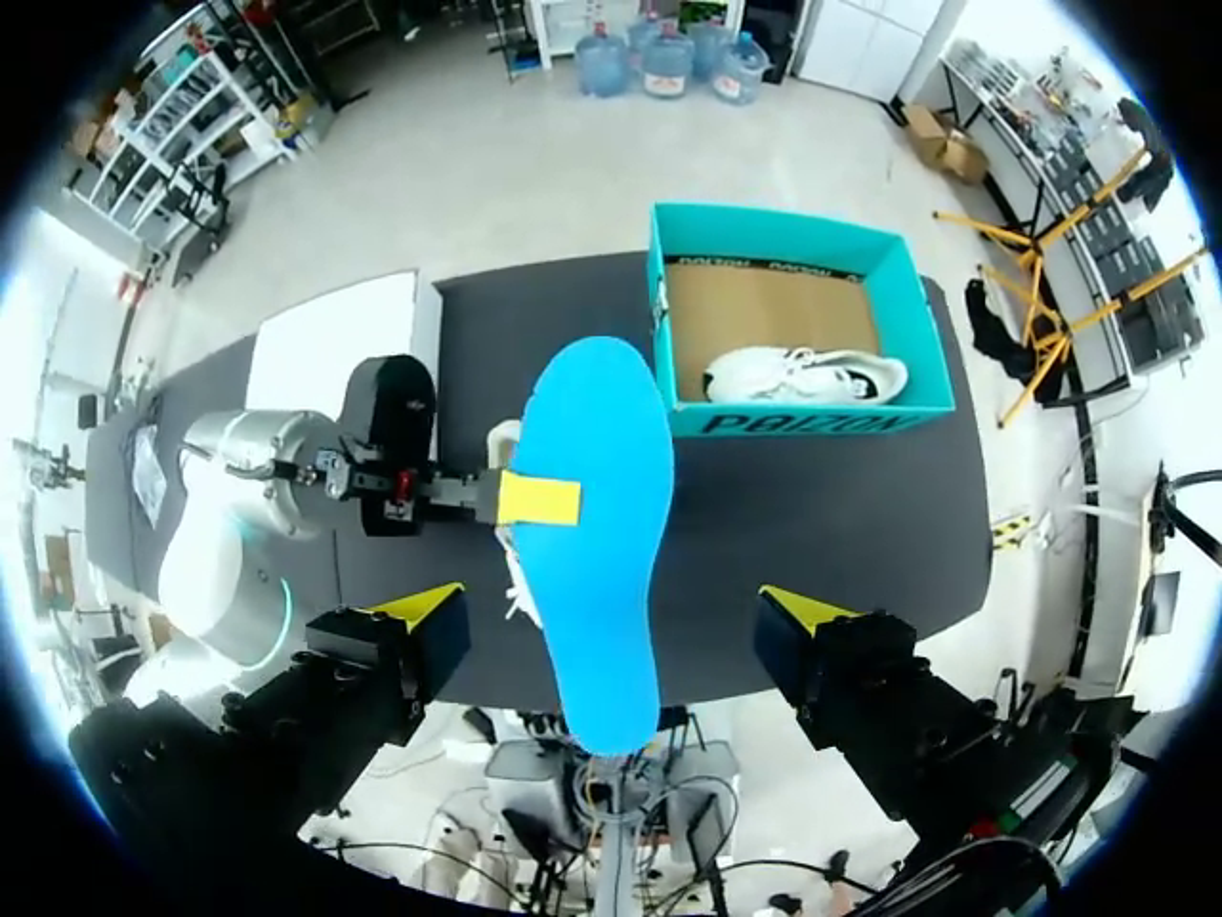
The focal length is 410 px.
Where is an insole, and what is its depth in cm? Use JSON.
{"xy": [596, 430], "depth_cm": 21.6}
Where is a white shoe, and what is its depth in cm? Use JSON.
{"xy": [753, 373], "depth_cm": 50.4}
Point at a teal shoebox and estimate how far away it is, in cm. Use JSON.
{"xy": [739, 276], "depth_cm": 59.0}
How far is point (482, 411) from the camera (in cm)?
58.0
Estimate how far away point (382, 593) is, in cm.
54.7
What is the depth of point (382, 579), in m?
0.549
